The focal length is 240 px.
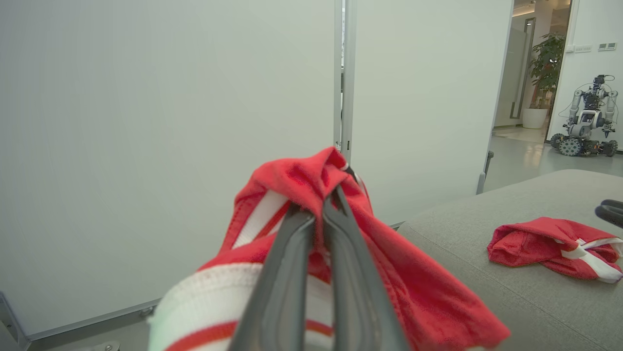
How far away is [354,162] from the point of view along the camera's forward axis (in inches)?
36.08

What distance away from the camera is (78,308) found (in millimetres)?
601

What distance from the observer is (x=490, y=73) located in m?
1.198

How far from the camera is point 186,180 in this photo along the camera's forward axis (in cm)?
65.9

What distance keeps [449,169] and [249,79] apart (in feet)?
3.545

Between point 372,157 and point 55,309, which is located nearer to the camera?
point 55,309

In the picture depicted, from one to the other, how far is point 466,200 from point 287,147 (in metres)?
0.577

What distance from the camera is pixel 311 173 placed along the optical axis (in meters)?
0.081

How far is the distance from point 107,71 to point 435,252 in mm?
852

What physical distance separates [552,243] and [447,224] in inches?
8.08

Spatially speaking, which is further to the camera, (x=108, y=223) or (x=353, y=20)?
(x=353, y=20)

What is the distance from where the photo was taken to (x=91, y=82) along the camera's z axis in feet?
1.675

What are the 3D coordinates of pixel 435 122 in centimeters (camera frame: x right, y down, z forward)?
(56.2, -20.5, 108.4)

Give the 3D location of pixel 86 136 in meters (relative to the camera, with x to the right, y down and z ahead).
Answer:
(-0.524, -0.070, 0.530)

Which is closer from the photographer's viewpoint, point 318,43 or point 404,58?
point 318,43

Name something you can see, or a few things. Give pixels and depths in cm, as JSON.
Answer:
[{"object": "potted plant", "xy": [547, 64], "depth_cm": 361.6}, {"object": "red jersey", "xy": [390, 272], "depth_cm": 9.5}, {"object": "light-grey seat", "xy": [467, 229], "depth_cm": 55.7}]

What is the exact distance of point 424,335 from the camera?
0.089 metres

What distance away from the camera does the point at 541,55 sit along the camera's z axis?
11.889 feet
